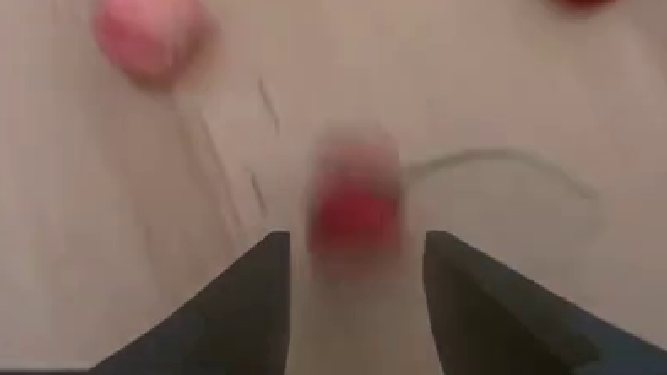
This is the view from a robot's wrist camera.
Q1. If a pan meant to centre the pink berry seen at (149, 21) went the wrong way, which edge of the view would the pink berry seen at (149, 21) drift toward, left or right?
A1. left

Q2. To grab the pink berry seen at (149, 21) from the side while staying clear of the small red berry seen at (355, 206), approach from its left or right side, camera's view?
A2. left

